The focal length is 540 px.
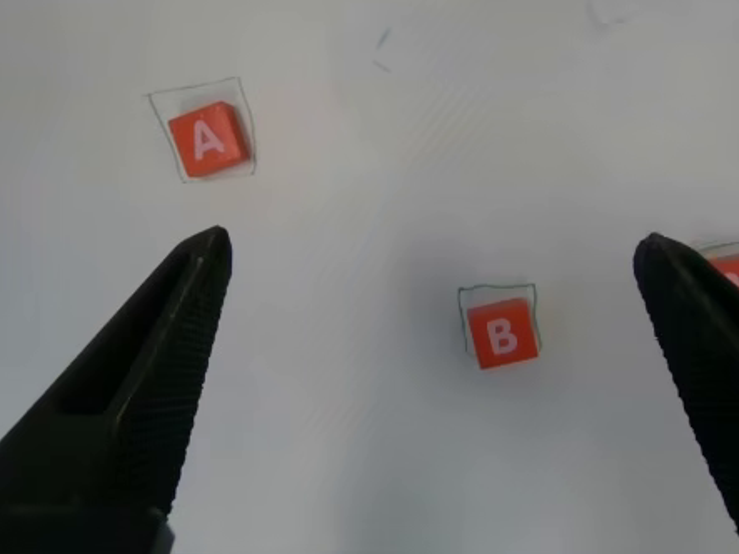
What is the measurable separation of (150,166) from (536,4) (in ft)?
0.695

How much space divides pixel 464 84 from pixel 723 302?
197mm

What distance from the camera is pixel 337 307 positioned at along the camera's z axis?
0.946 feet

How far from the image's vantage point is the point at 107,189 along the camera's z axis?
0.955ft

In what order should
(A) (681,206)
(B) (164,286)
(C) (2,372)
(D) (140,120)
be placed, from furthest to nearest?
(C) (2,372) → (D) (140,120) → (A) (681,206) → (B) (164,286)

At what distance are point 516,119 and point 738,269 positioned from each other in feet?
0.426

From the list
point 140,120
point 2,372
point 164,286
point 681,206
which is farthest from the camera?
point 2,372

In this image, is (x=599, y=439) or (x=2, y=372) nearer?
(x=599, y=439)

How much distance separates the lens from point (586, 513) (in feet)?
0.955

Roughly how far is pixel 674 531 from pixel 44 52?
42.3cm

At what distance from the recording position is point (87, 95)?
0.284 meters

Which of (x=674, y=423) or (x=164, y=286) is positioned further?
(x=674, y=423)

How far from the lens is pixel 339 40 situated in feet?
0.877

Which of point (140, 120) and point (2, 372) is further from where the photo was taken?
point (2, 372)

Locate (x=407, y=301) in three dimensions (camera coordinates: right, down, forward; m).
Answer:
(0.021, 0.013, 0.284)

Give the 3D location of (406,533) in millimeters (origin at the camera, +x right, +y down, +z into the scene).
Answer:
(21, 143, 303)

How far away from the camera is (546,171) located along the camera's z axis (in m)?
0.267

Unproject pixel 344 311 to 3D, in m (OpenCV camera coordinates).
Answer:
(-0.013, 0.018, 0.288)

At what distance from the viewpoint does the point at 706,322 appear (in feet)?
0.304

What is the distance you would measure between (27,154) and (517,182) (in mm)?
261

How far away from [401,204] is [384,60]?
2.83 inches

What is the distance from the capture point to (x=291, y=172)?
0.280m

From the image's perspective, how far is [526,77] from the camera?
0.261 metres
